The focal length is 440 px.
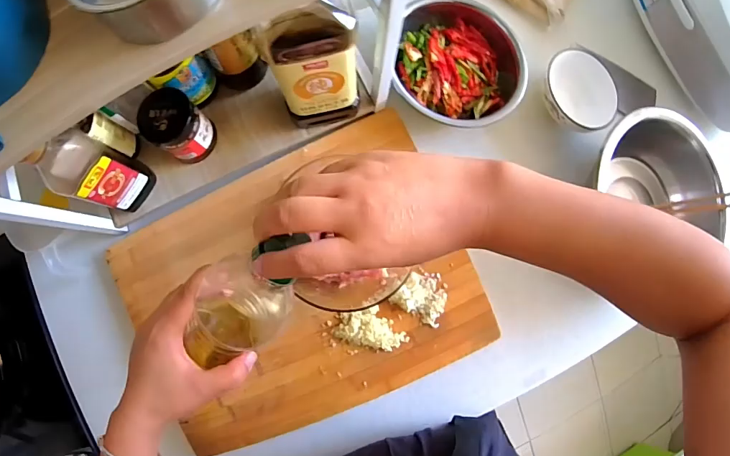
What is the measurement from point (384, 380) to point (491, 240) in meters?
0.32

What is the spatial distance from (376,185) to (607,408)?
5.030 ft

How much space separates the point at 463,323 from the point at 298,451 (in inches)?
10.45

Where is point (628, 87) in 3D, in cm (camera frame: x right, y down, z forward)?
(41.8, -21.4, 57.3)

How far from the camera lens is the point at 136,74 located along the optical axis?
0.788 ft

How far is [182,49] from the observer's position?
0.24 metres

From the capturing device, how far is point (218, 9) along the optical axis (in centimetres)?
24.5

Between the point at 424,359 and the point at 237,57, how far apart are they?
42.2 centimetres

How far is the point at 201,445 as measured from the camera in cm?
51.0

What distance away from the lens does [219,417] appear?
511mm

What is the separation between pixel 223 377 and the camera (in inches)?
12.25

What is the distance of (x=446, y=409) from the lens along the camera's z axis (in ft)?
1.77

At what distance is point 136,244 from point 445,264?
1.303 ft

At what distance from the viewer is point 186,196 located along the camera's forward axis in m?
0.53

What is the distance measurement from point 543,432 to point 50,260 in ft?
4.76

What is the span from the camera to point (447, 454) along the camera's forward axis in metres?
0.40

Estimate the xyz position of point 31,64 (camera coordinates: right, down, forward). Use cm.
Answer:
(-23.1, -11.9, 23.0)

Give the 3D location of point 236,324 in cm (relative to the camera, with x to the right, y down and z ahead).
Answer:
(-9.2, 7.1, 30.6)
